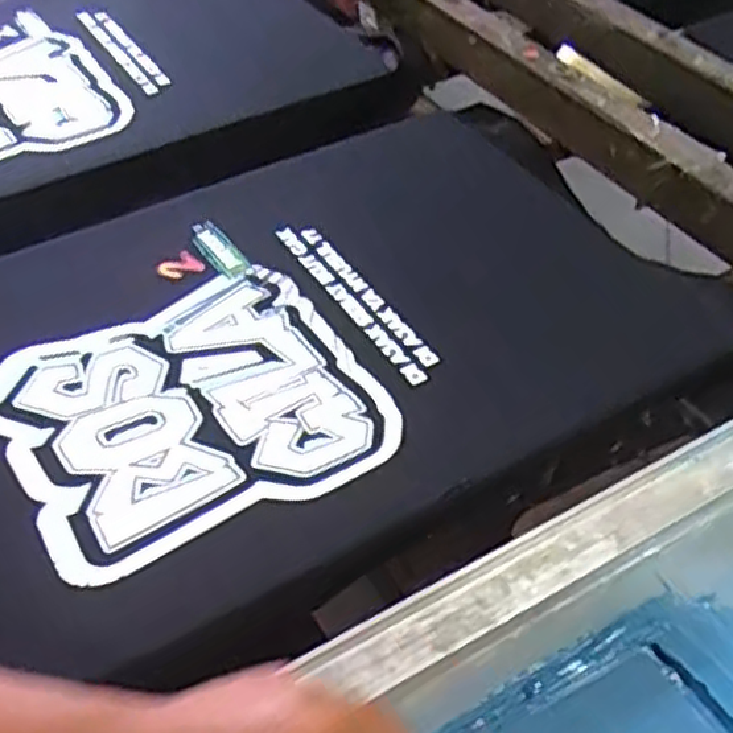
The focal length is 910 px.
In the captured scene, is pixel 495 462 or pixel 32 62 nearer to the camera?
pixel 495 462

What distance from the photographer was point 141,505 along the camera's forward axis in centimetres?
59.6

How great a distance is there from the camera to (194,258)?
758mm

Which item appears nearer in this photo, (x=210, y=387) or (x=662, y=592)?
(x=662, y=592)

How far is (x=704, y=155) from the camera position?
0.83 metres

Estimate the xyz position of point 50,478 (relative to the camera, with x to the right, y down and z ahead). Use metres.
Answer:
(-0.217, 0.077, 0.605)

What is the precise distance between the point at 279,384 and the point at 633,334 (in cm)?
30.0

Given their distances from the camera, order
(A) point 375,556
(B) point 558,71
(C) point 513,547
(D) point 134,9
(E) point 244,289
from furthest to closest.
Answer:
(D) point 134,9 → (B) point 558,71 → (E) point 244,289 → (A) point 375,556 → (C) point 513,547

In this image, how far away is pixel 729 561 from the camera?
59.4cm

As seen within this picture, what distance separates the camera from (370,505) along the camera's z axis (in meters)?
0.61

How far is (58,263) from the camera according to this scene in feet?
2.52

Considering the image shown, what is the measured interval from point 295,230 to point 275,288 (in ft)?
0.25

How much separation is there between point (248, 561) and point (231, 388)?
14.6 cm

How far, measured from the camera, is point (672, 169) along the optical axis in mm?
821

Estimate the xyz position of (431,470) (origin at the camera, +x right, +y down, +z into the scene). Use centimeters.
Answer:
(4.4, 7.2, 62.9)

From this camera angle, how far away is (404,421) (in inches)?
25.96

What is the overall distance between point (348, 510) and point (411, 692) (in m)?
0.13

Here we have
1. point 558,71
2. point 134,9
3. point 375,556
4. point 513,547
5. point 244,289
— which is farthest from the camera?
point 134,9

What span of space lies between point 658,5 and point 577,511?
91.3cm

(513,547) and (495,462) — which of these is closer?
(513,547)

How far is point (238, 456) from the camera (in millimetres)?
630

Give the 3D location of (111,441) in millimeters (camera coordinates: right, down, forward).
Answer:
(-181, 54, 629)

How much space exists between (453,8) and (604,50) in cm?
17.6
